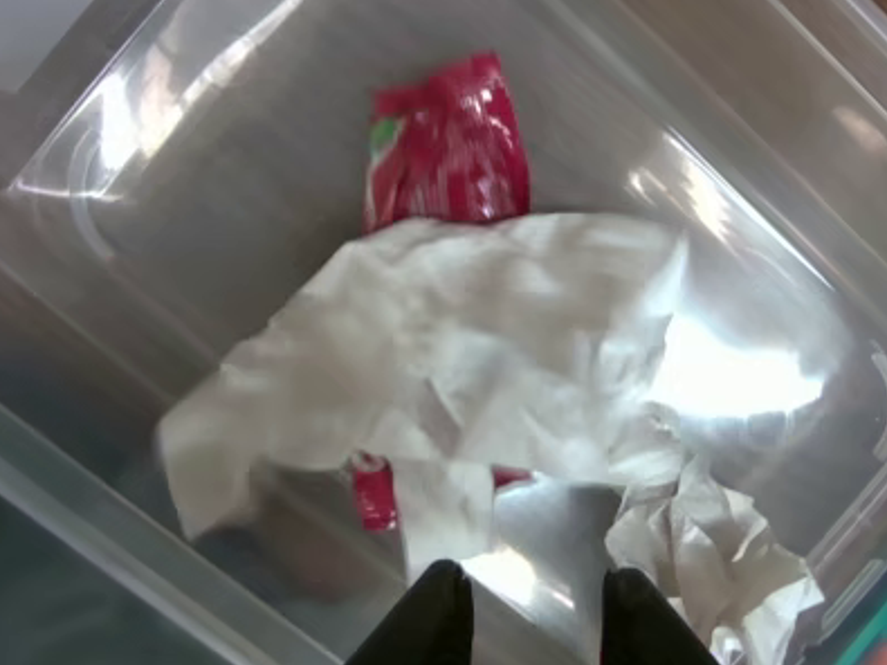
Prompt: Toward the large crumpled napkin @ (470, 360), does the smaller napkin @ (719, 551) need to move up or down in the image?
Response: up

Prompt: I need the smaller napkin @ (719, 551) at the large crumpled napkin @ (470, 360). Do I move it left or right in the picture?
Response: left

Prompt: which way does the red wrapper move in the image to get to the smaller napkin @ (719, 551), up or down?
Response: down

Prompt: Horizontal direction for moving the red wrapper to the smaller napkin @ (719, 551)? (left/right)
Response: right

